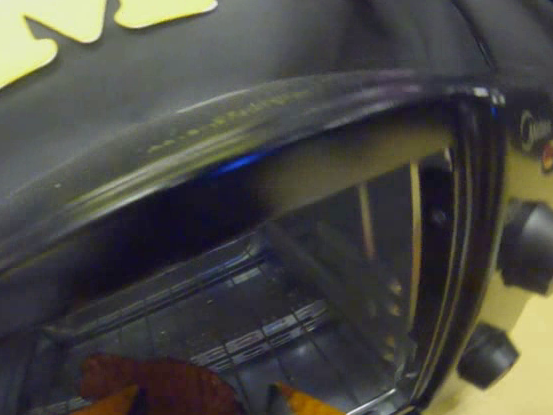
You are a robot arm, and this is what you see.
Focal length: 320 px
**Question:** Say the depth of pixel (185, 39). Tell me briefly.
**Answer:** Its depth is about 39.8 cm.

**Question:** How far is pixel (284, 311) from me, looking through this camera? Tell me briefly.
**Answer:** Depth: 20.7 cm.

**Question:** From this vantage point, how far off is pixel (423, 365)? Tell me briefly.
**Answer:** 12.0 cm from the camera.

